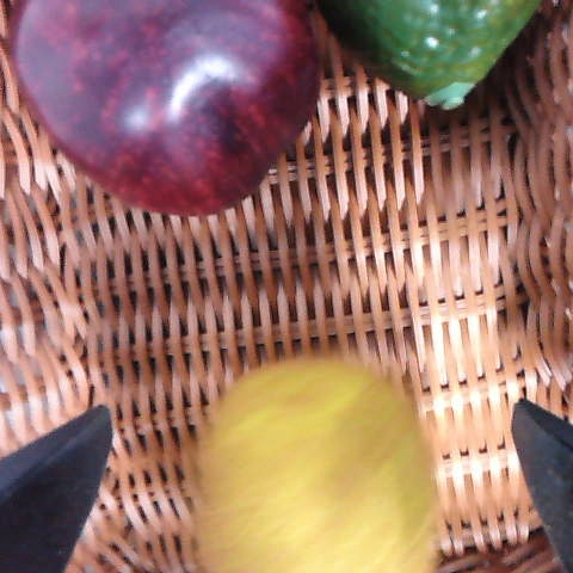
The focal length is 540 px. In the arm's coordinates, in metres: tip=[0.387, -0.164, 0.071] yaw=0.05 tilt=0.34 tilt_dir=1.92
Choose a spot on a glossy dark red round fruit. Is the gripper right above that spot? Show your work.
Glossy dark red round fruit: at (164, 97)
Spot straight below the gripper: (318, 417)
Gap right in the image ≈ -0.026 m
Gap up in the image ≈ 0.065 m
Image right, in the arm's axes = (cos(yaw), sin(yaw)) = (cos(0.05), sin(0.05)) = (0.999, 0.050)
Image up, in the arm's axes = (-sin(yaw), cos(yaw)) = (-0.050, 0.999)
Move = gap right × image right + gap up × image up = -0.026 × (0.999, 0.050) + 0.065 × (-0.050, 0.999) = (-0.029, 0.064) m
Goal = tip + move = (0.387, -0.164) + (-0.029, 0.064) = (0.358, -0.100) m
Distance to move = √((-0.029)² + 0.064²) = 0.070 m
Lined up (within 0.02 m)? 0.070 ≥ 0.02, so no
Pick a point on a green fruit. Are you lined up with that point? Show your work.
Green fruit: at (432, 41)
Spot straight below the gripper: (318, 417)
Gap right in the image ≈ 0.024 m
Gap up in the image ≈ 0.079 m
Image right, in the arm's axes = (cos(yaw), sin(yaw)) = (cos(0.05), sin(0.05)) = (0.999, 0.050)
Image up, in the arm's axes = (-sin(yaw), cos(yaw)) = (-0.050, 0.999)
Move = gap right × image right + gap up × image up = 0.024 × (0.999, 0.050) + 0.079 × (-0.050, 0.999) = (0.020, 0.080) m
Goal = tip + move = (0.387, -0.164) + (0.020, 0.080) = (0.407, -0.084) m
Distance to move = √(0.020² + 0.080²) = 0.082 m
Lined up (within 0.02 m)? 0.082 ≥ 0.02, so no
